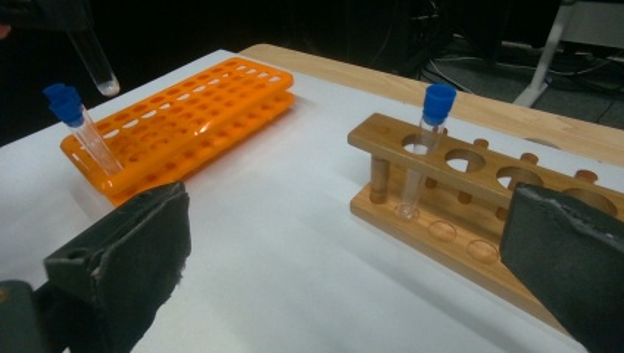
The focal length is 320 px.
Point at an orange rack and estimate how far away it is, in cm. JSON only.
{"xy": [172, 131], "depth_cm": 32.6}
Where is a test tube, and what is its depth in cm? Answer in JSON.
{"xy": [440, 93], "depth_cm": 17.5}
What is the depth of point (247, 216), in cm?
29.3
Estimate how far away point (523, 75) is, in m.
1.637
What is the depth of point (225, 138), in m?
0.356
